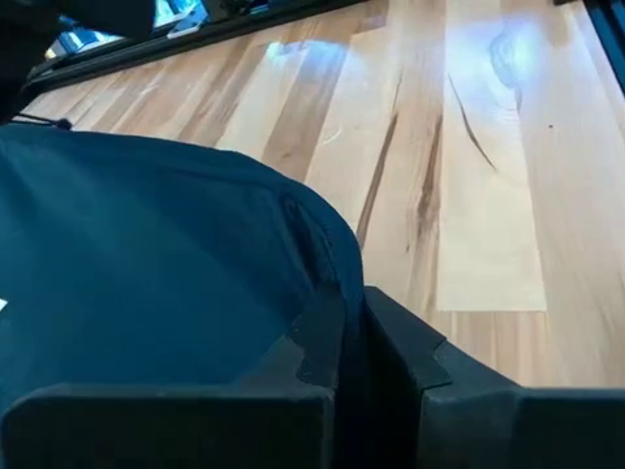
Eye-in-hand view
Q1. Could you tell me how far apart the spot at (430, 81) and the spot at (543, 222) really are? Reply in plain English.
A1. Straight-line distance, the spot at (430, 81) to the spot at (543, 222): 179 millimeters.

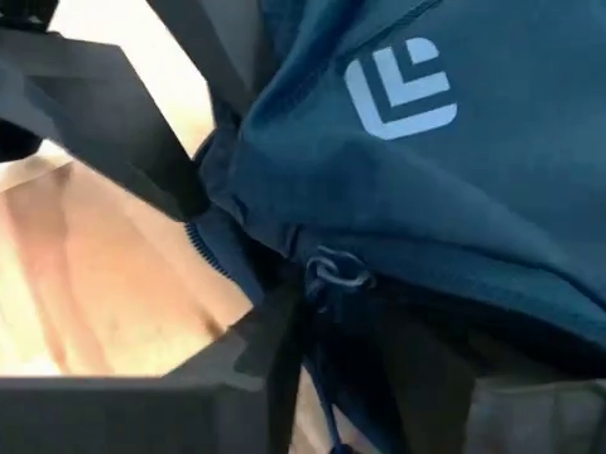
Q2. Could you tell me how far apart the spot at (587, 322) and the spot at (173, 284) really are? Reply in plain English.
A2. Straight-line distance, the spot at (587, 322) to the spot at (173, 284): 116 millimeters.

